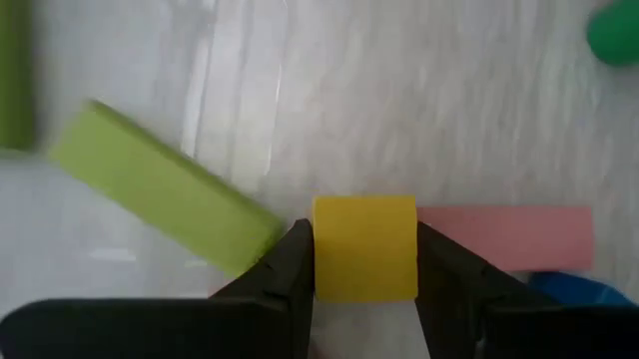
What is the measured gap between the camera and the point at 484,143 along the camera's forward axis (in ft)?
0.447

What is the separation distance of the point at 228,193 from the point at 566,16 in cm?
16.7

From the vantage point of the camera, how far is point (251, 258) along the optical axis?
108 millimetres

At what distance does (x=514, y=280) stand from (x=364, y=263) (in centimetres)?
3.5

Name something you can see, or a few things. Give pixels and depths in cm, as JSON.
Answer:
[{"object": "pink bar", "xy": [504, 237], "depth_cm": 11.0}, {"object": "lime bar", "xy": [166, 189], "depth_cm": 10.6}, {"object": "yellow cube", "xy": [364, 247], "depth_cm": 8.7}]

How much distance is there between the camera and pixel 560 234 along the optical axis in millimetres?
113

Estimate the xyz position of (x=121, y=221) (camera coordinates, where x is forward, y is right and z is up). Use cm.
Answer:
(11.8, -7.4, -1.4)

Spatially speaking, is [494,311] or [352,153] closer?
[494,311]

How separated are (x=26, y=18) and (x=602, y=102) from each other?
234 mm

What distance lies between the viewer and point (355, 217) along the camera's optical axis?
8.9cm

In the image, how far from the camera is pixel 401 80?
13.4 centimetres

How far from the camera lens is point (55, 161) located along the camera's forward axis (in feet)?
0.336

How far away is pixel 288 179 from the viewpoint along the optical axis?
12.5 centimetres

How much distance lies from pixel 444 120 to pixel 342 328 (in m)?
0.093

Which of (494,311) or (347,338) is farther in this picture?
(347,338)

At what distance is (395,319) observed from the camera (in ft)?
0.414

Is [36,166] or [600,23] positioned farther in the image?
[600,23]

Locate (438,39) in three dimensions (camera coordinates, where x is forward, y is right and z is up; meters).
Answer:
(0.137, 0.049, 0.061)
